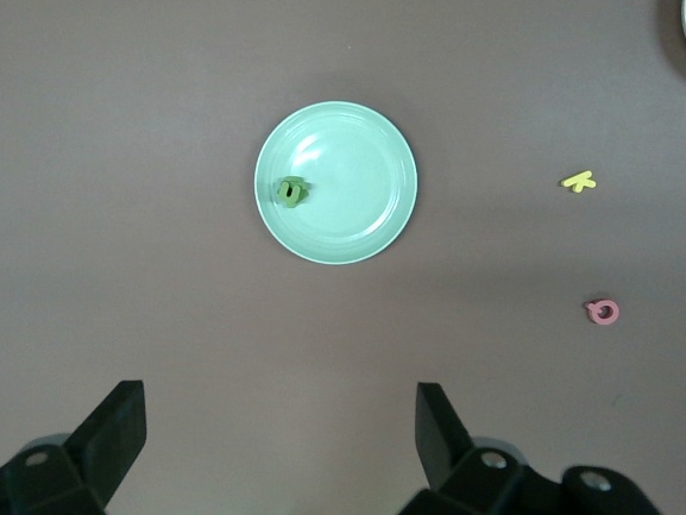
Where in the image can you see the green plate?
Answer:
x=365, y=170
